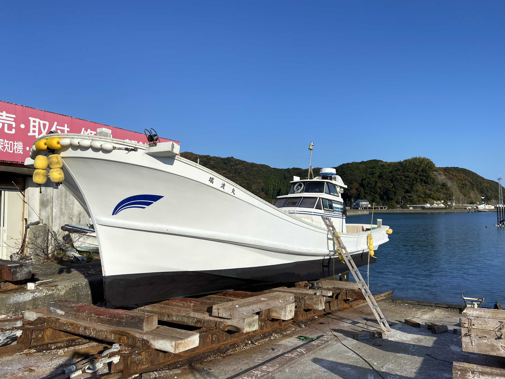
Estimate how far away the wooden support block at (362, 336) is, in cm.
579.7
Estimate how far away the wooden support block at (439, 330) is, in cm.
617.6
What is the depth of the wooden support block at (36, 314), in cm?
499.2
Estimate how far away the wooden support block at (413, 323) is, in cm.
671.1
